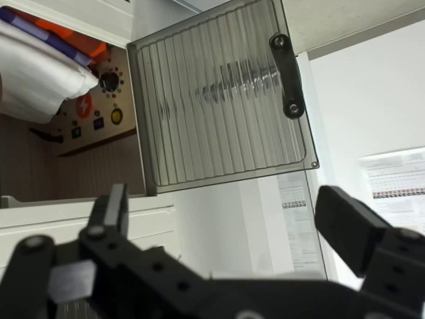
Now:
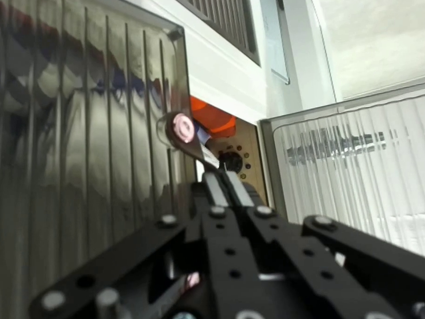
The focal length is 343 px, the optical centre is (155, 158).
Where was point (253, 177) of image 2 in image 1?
[126, 91]
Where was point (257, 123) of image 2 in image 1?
[125, 47]
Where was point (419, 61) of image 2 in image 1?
[378, 7]
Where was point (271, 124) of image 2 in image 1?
[136, 47]
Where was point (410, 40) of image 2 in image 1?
out of view
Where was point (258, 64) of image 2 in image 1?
[127, 0]
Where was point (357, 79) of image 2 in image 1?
[320, 28]
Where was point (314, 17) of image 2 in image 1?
out of view
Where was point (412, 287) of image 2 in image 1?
on the gripper
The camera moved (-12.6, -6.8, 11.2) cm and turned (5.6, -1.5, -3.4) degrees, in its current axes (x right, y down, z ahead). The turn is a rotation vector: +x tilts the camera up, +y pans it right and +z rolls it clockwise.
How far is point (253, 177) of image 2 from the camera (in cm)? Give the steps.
Match in image 1: (126, 91)
Lens distortion: small
With the camera's turn undone = (126, 91) rotated by (-5.6, 1.5, 3.4) degrees = (138, 124)
Shift in x = 138 - 253 = -115 px
Pixels from centre = 138 - 155 = -17 px
Depth = (focal length * move right - pixels from centre * move ahead) / shift = (343 * (-12.6) - (-17) * 11.2) / (-115) = (-4321.8 - (-190.4)) / (-115) = -4131.4 / (-115) = 35.9 cm
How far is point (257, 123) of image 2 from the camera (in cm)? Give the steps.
Match in image 1: (125, 47)
Lens distortion: small
With the camera's turn undone = (125, 47) rotated by (-5.6, 1.5, 3.4) degrees = (140, 82)
Shift in x = 140 - 257 = -117 px
Pixels from centre = 140 - 155 = -15 px
Depth = (focal length * move right - pixels from centre * move ahead) / shift = (343 * (-12.6) - (-15) * 11.2) / (-117) = (-4321.8 - (-168)) / (-117) = -4153.8 / (-117) = 35.5 cm
